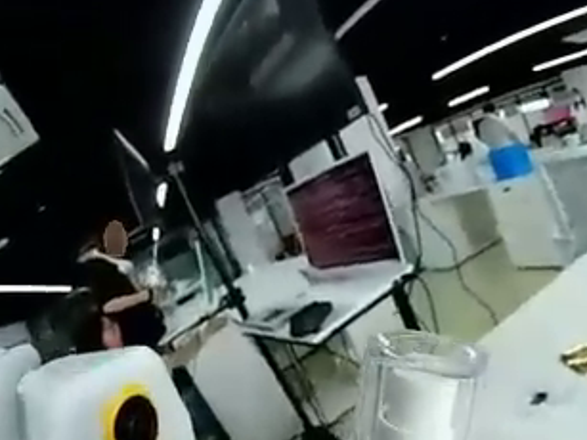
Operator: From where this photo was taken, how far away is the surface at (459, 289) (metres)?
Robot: I'd estimate 3.040 metres.
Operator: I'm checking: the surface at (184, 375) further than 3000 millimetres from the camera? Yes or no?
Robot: No
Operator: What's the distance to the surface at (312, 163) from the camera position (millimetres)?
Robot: That's 5104 millimetres.
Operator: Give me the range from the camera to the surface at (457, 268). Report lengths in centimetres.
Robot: The surface at (457, 268) sits about 354.5 centimetres away.
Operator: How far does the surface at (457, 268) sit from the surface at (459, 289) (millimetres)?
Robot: 551 millimetres
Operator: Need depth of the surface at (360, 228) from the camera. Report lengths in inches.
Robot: 31.8 inches, roughly.
